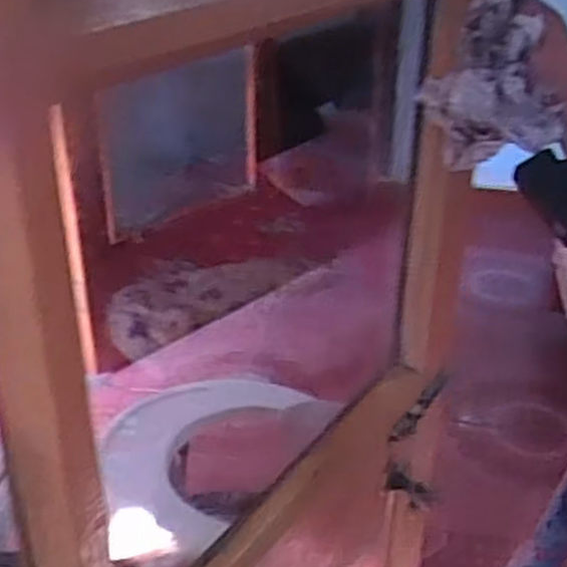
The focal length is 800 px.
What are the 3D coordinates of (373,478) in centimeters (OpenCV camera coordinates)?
(8.3, 17.8, 72.5)

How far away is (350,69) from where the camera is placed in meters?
0.645

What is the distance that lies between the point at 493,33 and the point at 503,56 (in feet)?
0.063

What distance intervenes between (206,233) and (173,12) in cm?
198.4

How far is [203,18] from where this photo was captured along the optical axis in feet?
1.153

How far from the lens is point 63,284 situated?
33.3 centimetres

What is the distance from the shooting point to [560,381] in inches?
89.27

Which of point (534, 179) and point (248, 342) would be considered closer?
point (534, 179)

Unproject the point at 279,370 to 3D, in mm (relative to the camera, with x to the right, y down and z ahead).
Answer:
(-10, 227, 2071)

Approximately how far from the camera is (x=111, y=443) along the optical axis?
1368 millimetres

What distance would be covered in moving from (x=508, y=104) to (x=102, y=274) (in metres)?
1.740

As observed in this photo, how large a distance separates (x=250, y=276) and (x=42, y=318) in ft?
4.837

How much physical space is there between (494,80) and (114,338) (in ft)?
3.795

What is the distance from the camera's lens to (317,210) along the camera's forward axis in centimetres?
238.8

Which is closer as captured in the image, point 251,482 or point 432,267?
point 432,267

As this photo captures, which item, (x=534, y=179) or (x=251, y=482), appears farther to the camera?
(x=251, y=482)

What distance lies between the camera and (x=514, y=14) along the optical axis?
57.8 cm

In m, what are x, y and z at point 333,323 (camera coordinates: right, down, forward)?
(0.113, 0.090, 1.790)

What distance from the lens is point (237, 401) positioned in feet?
4.649

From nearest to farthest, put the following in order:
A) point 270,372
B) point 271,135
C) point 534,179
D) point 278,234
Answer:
1. point 534,179
2. point 271,135
3. point 270,372
4. point 278,234

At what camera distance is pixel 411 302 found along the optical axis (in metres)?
0.724

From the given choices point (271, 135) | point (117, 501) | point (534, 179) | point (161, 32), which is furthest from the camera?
point (117, 501)

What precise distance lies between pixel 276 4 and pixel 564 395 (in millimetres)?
2074
